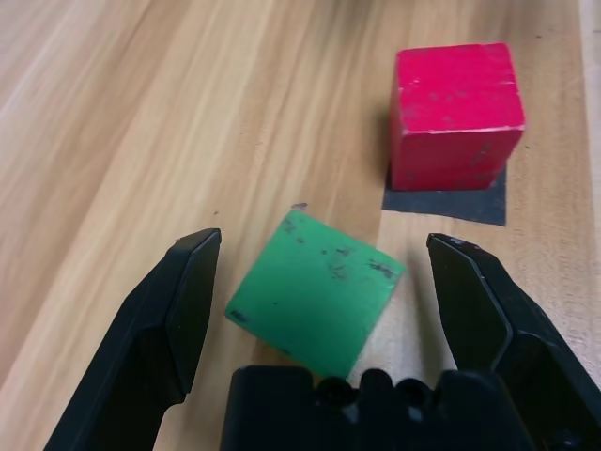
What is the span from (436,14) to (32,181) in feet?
0.778

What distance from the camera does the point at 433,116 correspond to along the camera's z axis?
12.7 cm

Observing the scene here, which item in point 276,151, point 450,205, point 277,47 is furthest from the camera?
point 277,47

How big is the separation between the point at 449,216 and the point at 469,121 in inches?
1.70

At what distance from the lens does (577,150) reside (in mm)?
158

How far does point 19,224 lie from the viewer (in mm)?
185

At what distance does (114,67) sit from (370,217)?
18.4 cm

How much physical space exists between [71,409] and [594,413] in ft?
0.288

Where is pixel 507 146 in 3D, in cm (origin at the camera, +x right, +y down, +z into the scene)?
(7.3, -2.8, 12.9)

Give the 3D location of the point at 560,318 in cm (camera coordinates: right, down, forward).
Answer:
(9.4, 3.3, 13.3)

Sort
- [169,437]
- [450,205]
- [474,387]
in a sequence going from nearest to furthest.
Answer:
[474,387] → [169,437] → [450,205]

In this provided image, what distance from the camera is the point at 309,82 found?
196mm

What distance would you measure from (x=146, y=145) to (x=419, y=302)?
0.508 feet

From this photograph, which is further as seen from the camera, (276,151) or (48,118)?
(48,118)

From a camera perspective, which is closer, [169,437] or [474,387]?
[474,387]

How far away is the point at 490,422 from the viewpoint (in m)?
0.057

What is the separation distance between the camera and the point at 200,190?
0.581ft

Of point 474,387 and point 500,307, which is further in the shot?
point 500,307

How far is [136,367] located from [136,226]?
0.371 feet

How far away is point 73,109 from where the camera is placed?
21.5cm

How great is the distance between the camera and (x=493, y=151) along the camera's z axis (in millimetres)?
132

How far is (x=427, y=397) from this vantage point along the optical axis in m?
0.061

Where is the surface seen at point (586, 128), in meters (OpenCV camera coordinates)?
(0.127, -0.044, 0.162)
